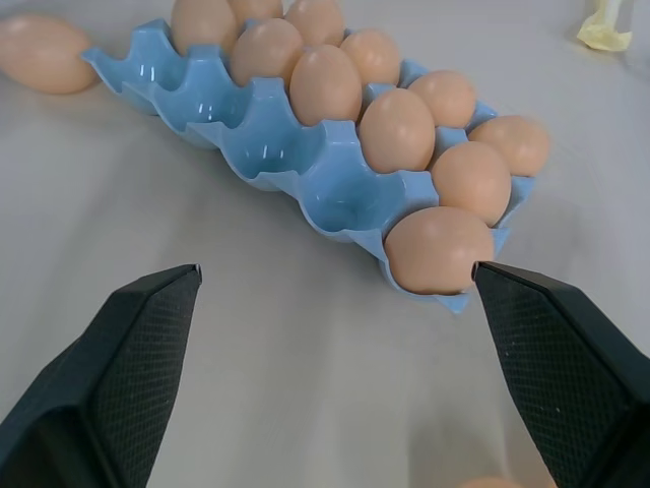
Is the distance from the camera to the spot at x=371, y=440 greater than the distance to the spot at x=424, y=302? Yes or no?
no
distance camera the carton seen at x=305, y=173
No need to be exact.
approximately 0.20 m
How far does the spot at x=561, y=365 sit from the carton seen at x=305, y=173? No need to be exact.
approximately 0.15 m
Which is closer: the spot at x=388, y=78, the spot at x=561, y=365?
the spot at x=561, y=365
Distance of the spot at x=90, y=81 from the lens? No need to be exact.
approximately 0.23 m
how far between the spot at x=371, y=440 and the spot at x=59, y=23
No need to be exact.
approximately 0.27 m
